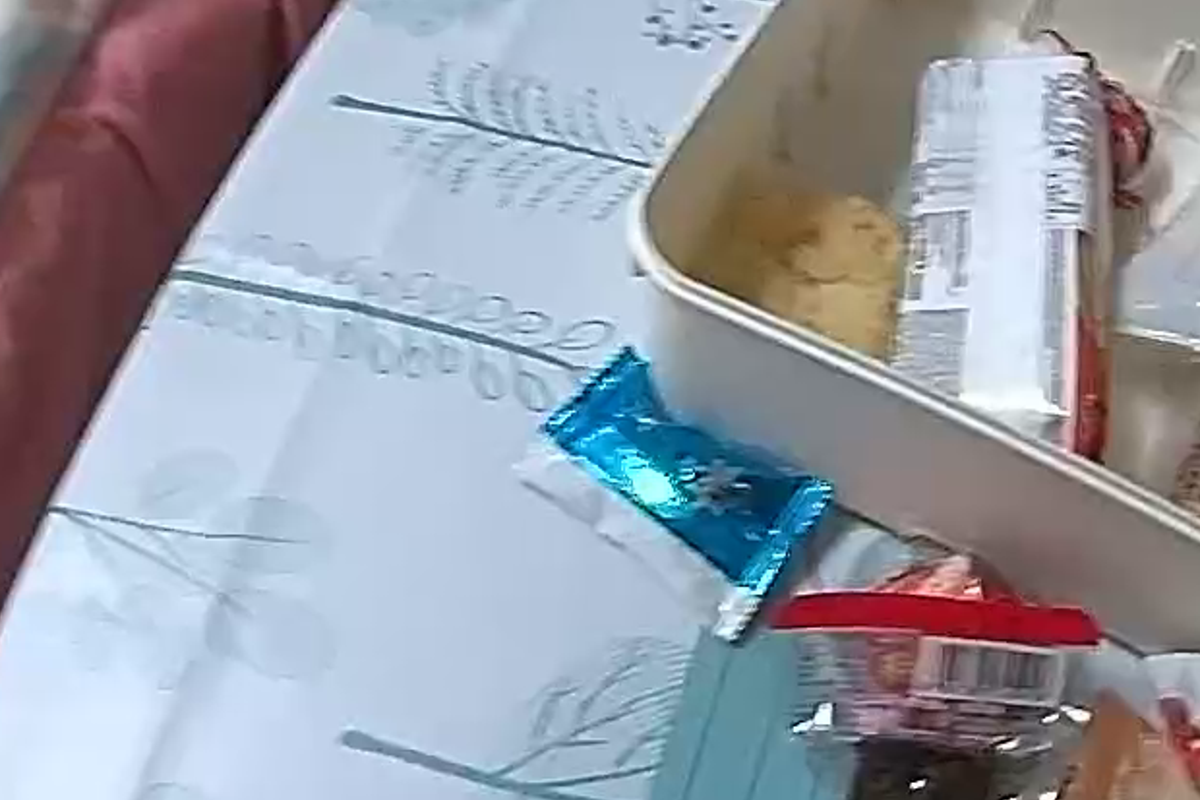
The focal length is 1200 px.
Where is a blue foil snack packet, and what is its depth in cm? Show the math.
Location: (672, 491)
Opposite edges: (558, 411), (787, 570)
Apparent span = √((787 − 558)² + (570 − 411)²) = 279 px
Physical span ≈ 8.0 cm
Distance from the camera = focal length × physical span / apparent span = 1200 × 8.0 / 279 = 34.4 cm
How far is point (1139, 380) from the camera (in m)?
0.334
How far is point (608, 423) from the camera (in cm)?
33.6
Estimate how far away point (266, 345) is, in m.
0.353
